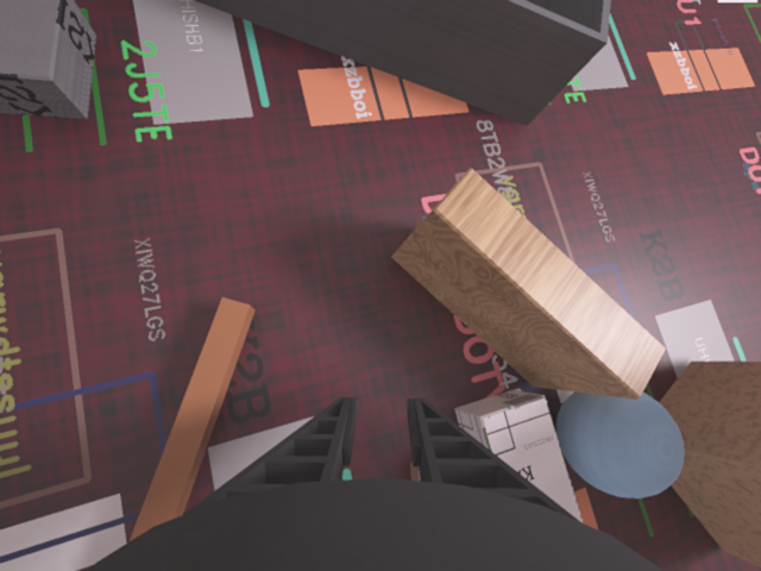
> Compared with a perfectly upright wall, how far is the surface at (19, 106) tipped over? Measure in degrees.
0
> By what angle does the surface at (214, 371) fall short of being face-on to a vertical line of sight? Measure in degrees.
0
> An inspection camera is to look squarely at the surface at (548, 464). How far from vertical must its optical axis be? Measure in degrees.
0
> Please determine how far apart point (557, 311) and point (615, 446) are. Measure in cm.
5.9
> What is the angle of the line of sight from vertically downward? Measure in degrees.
17
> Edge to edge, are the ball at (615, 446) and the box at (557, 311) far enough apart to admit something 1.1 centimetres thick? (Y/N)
N
